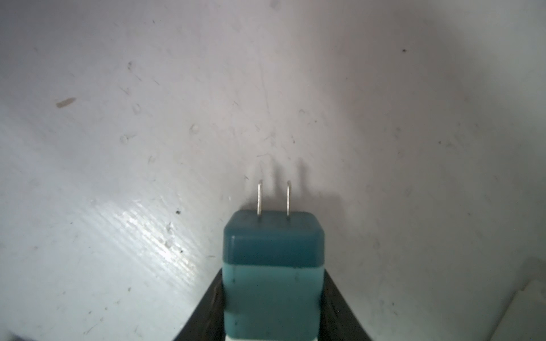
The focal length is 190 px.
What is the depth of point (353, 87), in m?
0.093
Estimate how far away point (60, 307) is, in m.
0.084
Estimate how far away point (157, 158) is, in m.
0.084
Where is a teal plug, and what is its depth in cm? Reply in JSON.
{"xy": [279, 301], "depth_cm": 7.2}
